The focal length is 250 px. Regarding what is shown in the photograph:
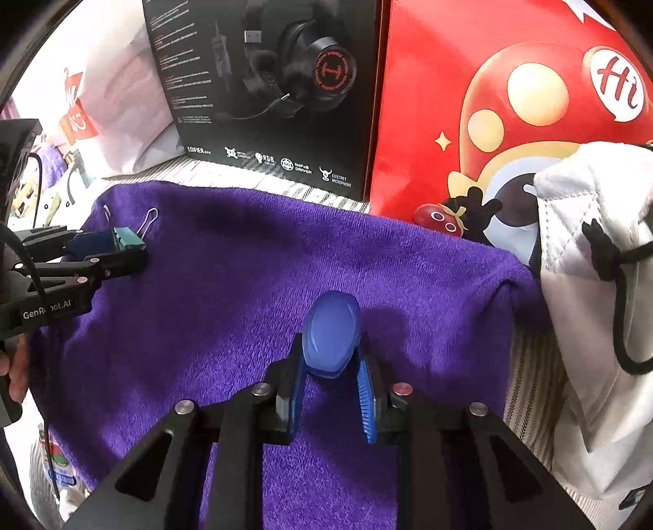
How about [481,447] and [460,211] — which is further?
[460,211]

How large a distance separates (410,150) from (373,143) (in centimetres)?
3.1

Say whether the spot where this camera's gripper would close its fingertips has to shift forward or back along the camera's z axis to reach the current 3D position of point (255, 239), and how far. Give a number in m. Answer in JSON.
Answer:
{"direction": "forward", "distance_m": 0.022}

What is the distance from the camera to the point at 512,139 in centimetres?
7.4

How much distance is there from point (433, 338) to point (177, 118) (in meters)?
0.29

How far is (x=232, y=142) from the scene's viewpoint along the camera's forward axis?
18.3 cm

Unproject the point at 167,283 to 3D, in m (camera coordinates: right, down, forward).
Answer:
(-0.112, 0.004, 0.145)

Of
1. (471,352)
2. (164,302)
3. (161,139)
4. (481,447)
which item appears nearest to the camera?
(481,447)

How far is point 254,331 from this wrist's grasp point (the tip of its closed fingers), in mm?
44

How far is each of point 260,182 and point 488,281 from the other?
0.19 meters

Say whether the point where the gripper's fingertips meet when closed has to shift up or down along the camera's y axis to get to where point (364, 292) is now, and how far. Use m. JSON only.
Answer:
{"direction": "up", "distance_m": 0.028}

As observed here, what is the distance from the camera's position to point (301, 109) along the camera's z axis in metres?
0.14

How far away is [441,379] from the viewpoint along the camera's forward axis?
0.11 meters

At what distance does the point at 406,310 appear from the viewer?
13.3 cm

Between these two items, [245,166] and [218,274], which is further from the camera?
[245,166]

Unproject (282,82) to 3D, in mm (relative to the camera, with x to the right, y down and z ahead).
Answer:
(-31, -123, 120)

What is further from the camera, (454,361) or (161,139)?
(161,139)

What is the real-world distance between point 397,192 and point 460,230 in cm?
4.4

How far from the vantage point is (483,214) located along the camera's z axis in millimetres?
114

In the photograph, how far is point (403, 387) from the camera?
0.07 m

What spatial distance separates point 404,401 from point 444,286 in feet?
0.25

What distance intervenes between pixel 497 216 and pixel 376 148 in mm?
83

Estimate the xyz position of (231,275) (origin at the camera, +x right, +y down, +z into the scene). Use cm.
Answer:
(-6.2, -0.1, 14.7)

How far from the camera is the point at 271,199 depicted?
0.14 metres

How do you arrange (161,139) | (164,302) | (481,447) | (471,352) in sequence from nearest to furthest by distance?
(481,447) → (471,352) → (164,302) → (161,139)

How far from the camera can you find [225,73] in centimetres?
12.3

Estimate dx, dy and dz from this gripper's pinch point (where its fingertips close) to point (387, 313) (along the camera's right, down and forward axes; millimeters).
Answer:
(29, -17, 4)
